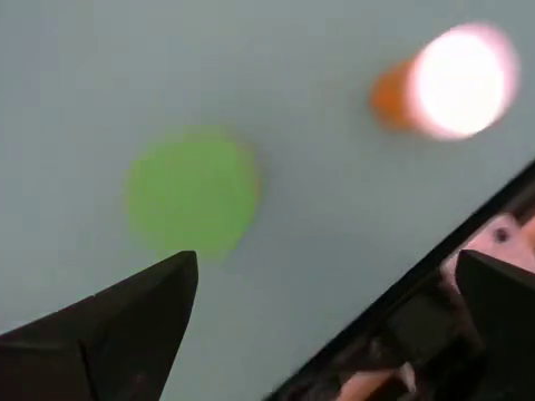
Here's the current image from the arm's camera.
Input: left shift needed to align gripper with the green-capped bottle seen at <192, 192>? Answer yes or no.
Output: yes
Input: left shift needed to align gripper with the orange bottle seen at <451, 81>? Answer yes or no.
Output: no
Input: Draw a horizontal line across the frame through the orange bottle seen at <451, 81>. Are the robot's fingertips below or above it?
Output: In the frame, the robot's fingertips are below the orange bottle seen at <451, 81>.
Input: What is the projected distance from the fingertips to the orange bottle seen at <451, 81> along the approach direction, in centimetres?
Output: The orange bottle seen at <451, 81> lies ahead of the gripper tips, along the gripper axis, by 7 centimetres.
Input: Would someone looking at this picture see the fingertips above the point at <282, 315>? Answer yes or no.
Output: Yes.
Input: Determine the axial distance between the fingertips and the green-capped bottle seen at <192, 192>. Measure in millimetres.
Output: Moving straight along its axis, the tool tip reaches the level of the green-capped bottle seen at <192, 192> after 106 millimetres.
